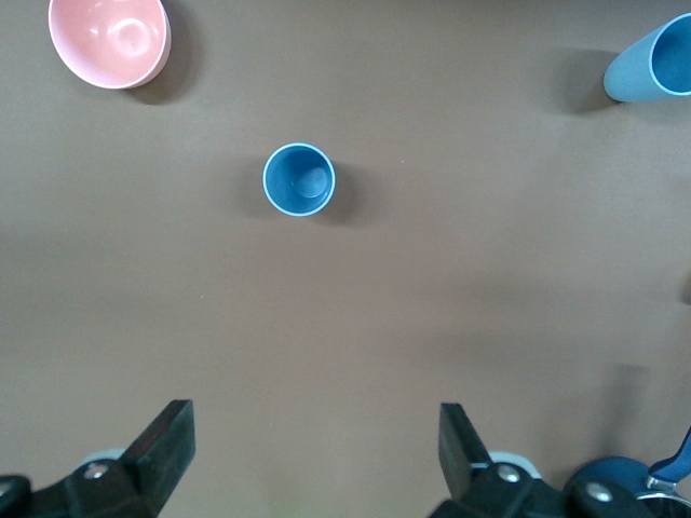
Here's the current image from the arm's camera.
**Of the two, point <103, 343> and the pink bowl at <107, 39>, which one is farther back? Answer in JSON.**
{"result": "point <103, 343>"}

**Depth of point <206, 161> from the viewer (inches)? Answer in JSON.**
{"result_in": 22.0}

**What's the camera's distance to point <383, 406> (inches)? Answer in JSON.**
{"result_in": 24.6}

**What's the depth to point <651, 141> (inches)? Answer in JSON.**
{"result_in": 21.2}

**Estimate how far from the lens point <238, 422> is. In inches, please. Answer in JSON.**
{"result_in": 25.1}

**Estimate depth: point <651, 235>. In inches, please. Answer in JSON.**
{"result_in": 22.2}

